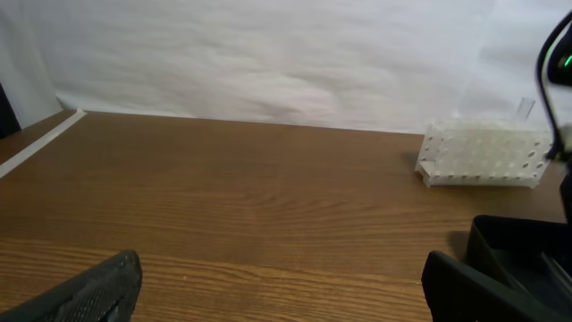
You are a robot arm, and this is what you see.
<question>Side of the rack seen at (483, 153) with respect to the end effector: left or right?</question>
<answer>right</answer>
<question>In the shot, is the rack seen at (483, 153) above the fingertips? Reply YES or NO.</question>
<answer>YES</answer>
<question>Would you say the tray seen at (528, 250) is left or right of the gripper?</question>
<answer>right</answer>
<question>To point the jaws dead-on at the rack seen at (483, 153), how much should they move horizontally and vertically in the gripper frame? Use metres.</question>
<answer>right: 0.279 metres, down: 0.104 metres</answer>
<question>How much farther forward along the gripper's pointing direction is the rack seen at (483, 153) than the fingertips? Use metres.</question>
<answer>0.331 metres</answer>
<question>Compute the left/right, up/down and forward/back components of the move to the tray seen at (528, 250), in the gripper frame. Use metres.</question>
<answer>right: 0.272 metres, down: 0.162 metres, forward: 0.194 metres</answer>
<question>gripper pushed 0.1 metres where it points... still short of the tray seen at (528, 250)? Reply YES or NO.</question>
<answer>YES</answer>
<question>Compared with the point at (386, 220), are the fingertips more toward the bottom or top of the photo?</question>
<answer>bottom</answer>
